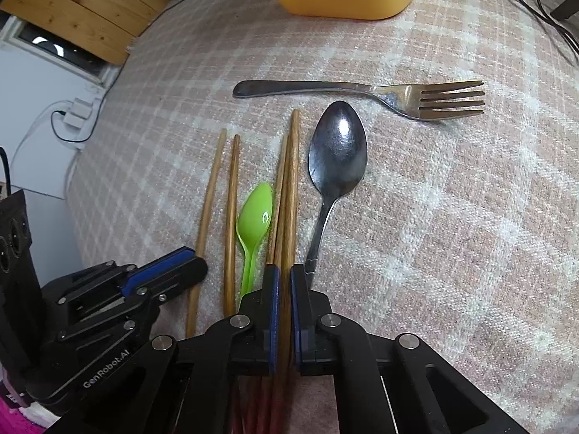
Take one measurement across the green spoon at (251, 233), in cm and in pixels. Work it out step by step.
Actual size ≈ 7.1 cm
Edges: (239, 298), (261, 182)
Apparent size = √((261 - 239)² + (298 - 182)²) = 118 px
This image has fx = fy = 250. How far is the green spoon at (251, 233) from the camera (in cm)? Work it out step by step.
Distance = focal length · actual size / apparent size = 250 · 7.1 / 118 = 15.0 cm
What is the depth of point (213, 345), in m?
0.07
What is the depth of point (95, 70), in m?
0.44
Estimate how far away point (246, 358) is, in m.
0.07
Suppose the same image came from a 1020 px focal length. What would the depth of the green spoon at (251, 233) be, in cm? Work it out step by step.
Distance = focal length · actual size / apparent size = 1020 · 7.1 / 118 = 61.4 cm
